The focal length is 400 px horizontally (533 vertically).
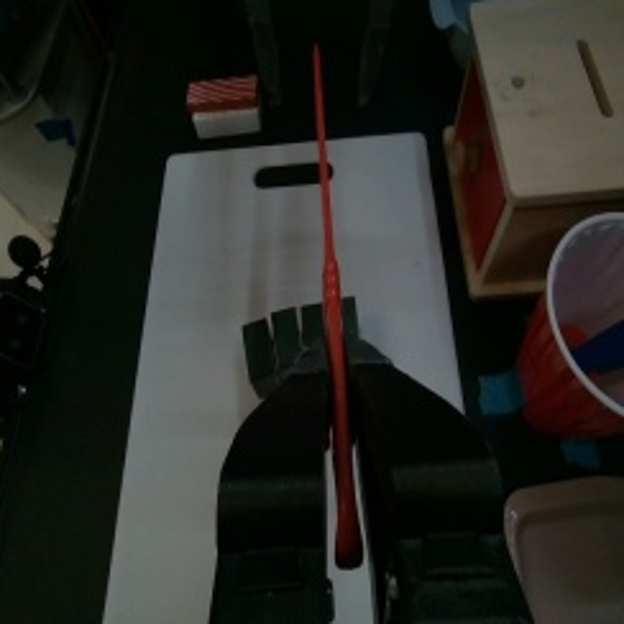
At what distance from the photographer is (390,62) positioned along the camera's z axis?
459 mm

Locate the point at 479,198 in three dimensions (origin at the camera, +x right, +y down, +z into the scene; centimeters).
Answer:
(13.8, -7.0, 32.5)

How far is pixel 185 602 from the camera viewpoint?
10.96 inches

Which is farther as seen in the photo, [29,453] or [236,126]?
[236,126]

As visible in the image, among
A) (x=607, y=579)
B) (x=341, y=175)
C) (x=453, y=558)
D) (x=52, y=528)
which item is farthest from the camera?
(x=341, y=175)

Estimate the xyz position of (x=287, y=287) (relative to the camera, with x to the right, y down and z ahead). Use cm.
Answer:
(-2.2, -1.6, 36.3)

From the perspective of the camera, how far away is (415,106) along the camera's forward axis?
0.431 meters

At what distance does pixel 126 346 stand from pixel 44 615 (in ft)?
0.516

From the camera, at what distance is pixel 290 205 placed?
396mm

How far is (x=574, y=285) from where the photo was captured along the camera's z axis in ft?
0.898

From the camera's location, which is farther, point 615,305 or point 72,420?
point 72,420

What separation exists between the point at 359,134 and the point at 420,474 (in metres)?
0.388

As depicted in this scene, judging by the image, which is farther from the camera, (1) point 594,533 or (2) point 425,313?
(2) point 425,313

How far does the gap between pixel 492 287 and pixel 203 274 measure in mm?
258

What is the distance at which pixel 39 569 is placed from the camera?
29.5 centimetres

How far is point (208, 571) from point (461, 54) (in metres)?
0.425

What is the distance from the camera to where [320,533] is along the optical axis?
7.2 centimetres

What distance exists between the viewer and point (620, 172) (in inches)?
9.86

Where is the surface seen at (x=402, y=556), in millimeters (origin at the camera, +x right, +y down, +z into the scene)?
(17, 33, 72)

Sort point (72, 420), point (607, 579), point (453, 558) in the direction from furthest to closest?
point (72, 420)
point (607, 579)
point (453, 558)

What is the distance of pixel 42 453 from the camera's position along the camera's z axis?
0.327 m

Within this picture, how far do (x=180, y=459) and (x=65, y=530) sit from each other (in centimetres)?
9.3

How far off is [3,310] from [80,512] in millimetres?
143
